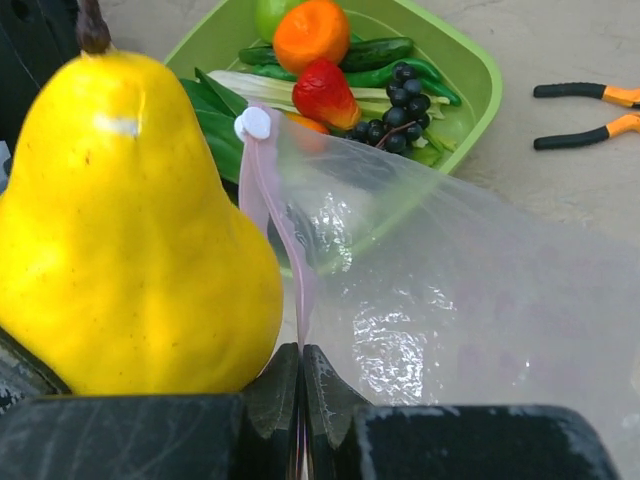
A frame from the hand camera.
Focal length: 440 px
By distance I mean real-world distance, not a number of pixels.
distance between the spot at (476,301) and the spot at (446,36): 9.7 inches
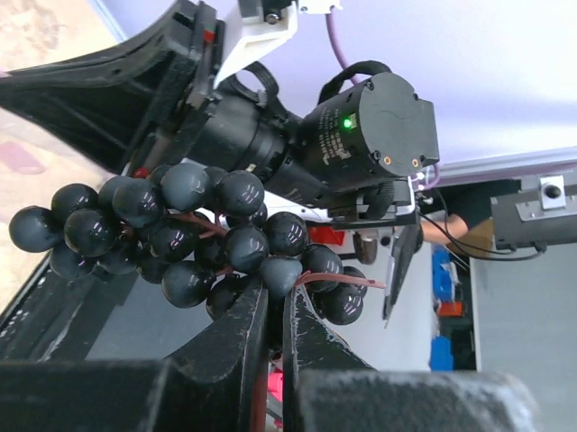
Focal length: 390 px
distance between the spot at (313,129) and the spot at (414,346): 99.0 inches
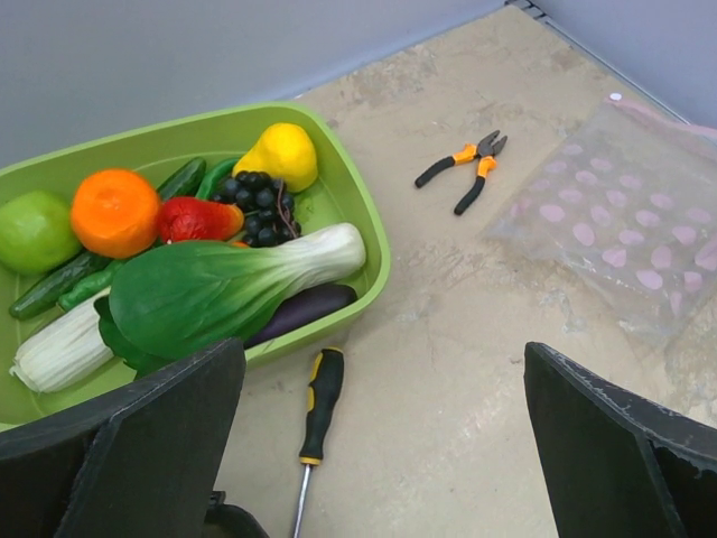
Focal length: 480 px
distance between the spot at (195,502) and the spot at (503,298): 16.9 inches
